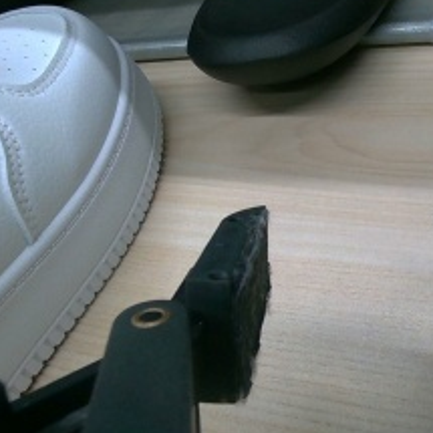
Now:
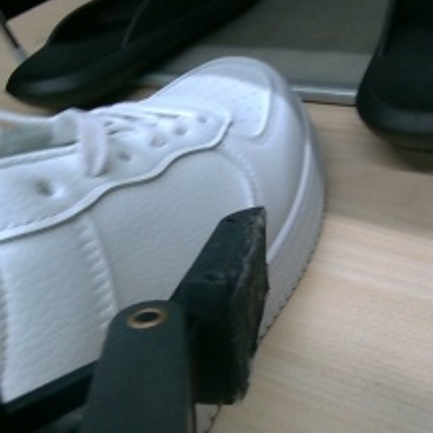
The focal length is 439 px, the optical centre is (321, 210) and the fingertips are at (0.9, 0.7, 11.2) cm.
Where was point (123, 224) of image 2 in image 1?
out of view
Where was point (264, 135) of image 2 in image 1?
[41, 85]
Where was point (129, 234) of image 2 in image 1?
out of view
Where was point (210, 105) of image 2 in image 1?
out of view
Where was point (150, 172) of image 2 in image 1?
out of view
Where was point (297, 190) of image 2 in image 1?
[99, 148]
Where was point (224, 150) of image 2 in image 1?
out of view
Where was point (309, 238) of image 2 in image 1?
[130, 205]
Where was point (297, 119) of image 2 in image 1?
[104, 68]
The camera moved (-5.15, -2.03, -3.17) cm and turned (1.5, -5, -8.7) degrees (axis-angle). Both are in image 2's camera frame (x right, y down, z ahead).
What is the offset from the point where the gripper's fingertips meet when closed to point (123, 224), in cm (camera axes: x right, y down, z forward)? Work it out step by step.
Match in image 1: out of view, so can't triangulate
Estimated depth ≈ 11.9 cm
Right of the camera = (x - centre x) * depth / focal length = (123 - 321) * 11.9 / 439 = -5.4 cm
Down from the camera = (y - centre y) * depth / focal length = (224 - 210) * 11.9 / 439 = 0.4 cm
Offset = (right, down, depth) - fingertips = (-5.4, 0.4, 11.9) - (0.9, 0.7, 11.2) = (-6.3, -0.3, 0.7) cm
Between the fingers? no
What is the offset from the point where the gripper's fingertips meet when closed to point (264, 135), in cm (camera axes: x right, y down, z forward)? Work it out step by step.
Match in image 1: (41, 85)
Lens distortion: small
With the camera's turn undone = (41, 85) rotated by (-1.5, 5, 8.7) degrees = (114, 67)
Parallax in x = 114 - 264 = -150 px
Pixels from centre = 114 - 321 = -207 px
Depth = (focal length * move right - pixels from centre * move ahead) / parallax = (439 * (-5.15) - (-207) * (-3.17)) / (-150) = (-2260.85 - 656.19) / (-150) = -2917.04 / (-150) = 19.4 cm
Right of the camera = (x - centre x) * depth / focal length = (264 - 321) * 19.4 / 439 = -2.5 cm
Down from the camera = (y - centre y) * depth / focal length = (135 - 210) * 19.4 / 439 = -3.3 cm
Offset = (right, down, depth) - fingertips = (-2.5, -3.3, 19.4) - (0.9, 0.7, 11.2) = (-3.4, -4.0, 8.2) cm
Between the fingers? no
